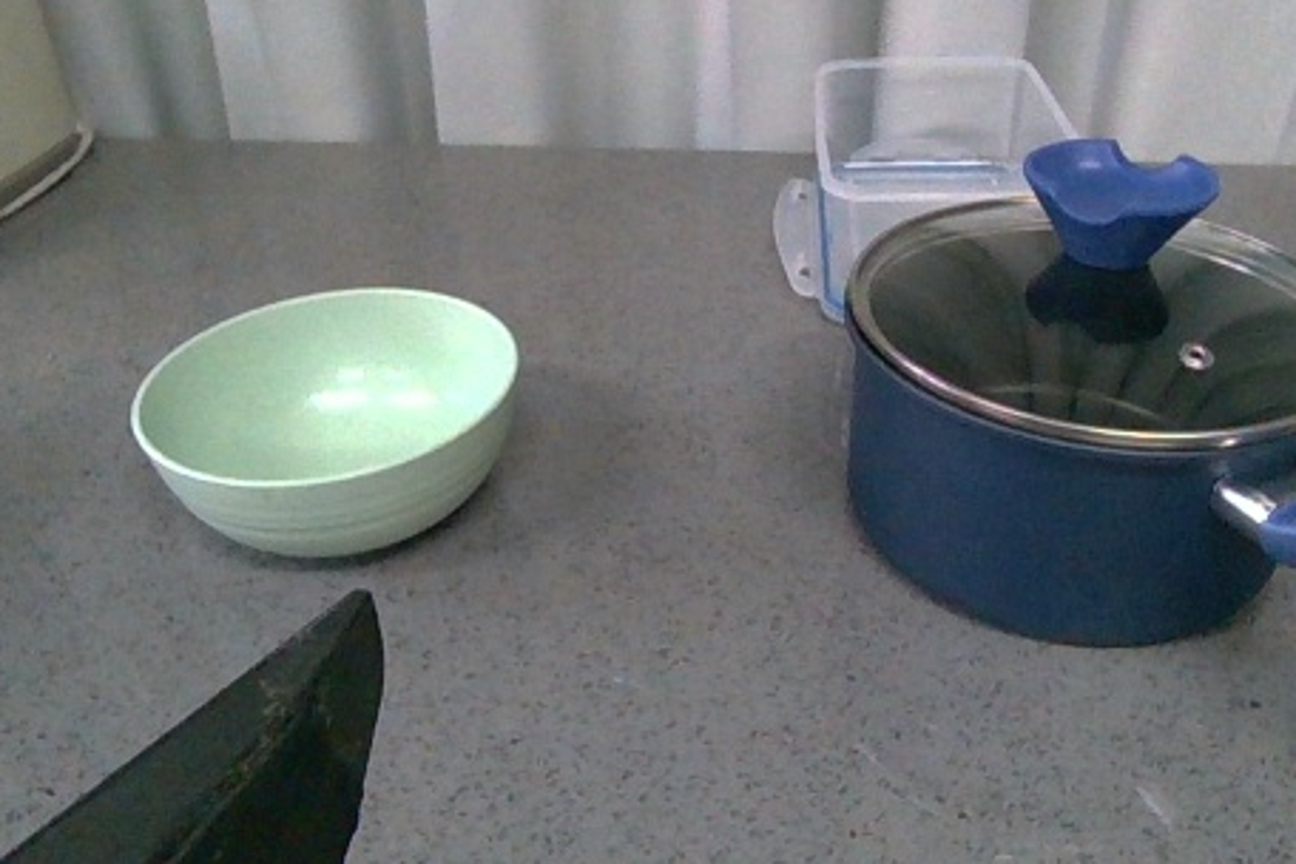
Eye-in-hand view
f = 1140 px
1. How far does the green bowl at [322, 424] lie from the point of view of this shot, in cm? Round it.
about 46 centimetres
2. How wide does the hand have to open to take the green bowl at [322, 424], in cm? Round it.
about 12 centimetres
